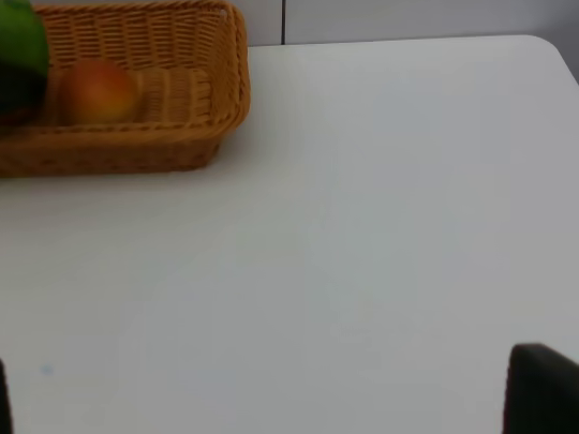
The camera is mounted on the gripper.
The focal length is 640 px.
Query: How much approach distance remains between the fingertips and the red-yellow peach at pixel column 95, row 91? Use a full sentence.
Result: Along the tool axis, the red-yellow peach at pixel column 95, row 91 sits beyond the tool tip by 0.412 m.
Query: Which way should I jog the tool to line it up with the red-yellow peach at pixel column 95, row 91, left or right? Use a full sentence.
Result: Horizontally, the red-yellow peach at pixel column 95, row 91 is offset from the gripper to the left.
